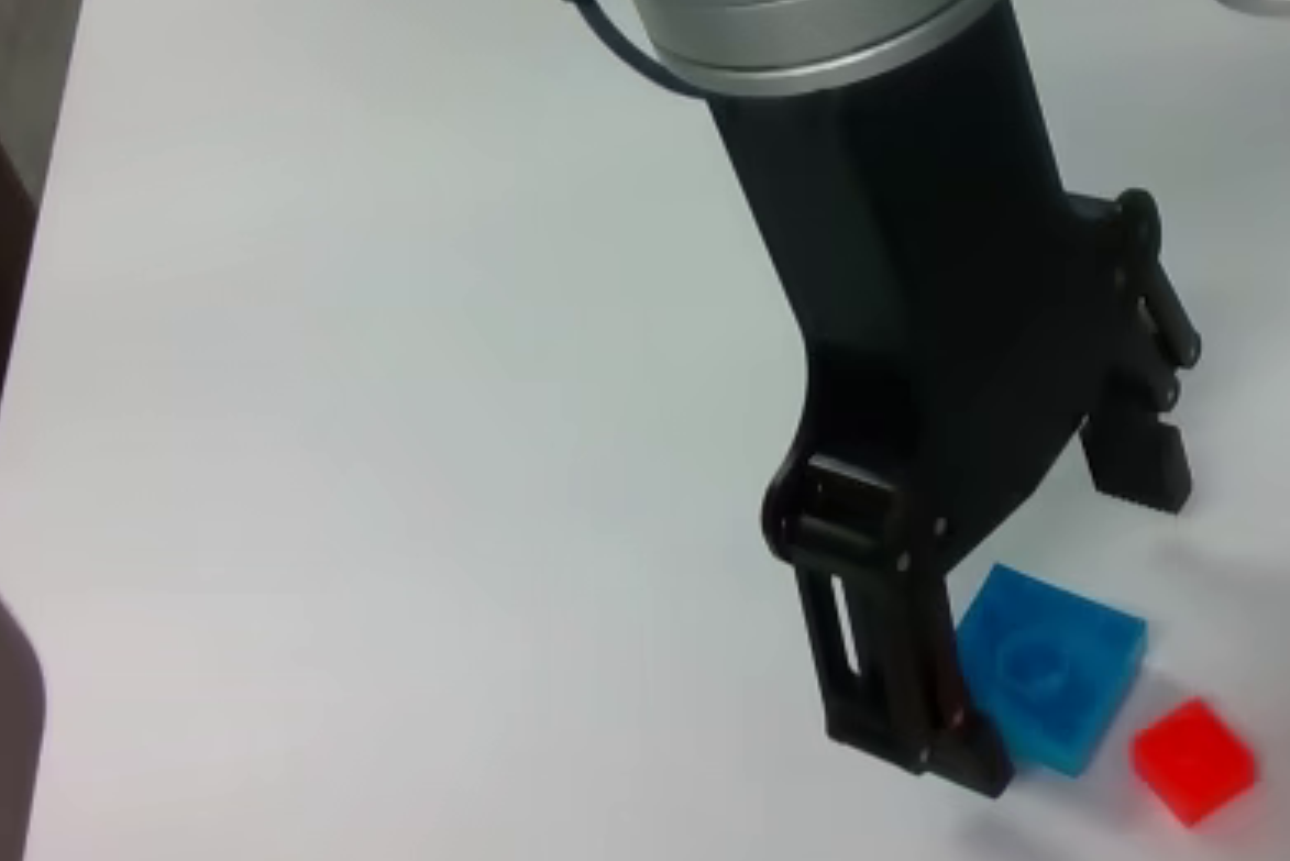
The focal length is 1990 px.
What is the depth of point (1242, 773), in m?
0.351
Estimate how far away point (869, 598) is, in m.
0.305
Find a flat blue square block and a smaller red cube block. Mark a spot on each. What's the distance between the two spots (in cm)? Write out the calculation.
Flat blue square block: pixel (1047, 674), depth ≈ 36.9 cm
Smaller red cube block: pixel (1189, 760), depth ≈ 35.3 cm
Offset across the image ≈ 2.5 cm
Depth offset = 36.9 - 35.3 = 1.6 cm
Straight-line distance = √(offset across the image² + depth offset²) = √(2.5² + 1.6²) = 3.0 cm
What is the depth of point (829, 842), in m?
0.362
